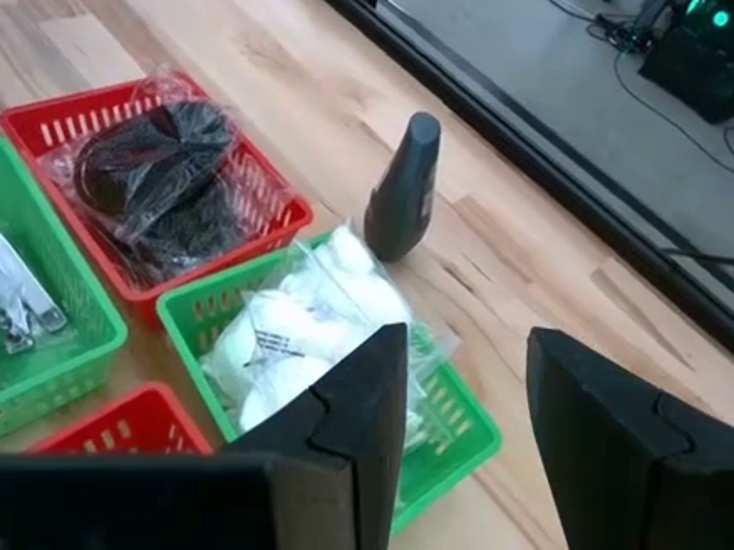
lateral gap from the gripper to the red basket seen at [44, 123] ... 0.231m to the left
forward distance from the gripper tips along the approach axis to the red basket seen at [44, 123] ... 0.231m
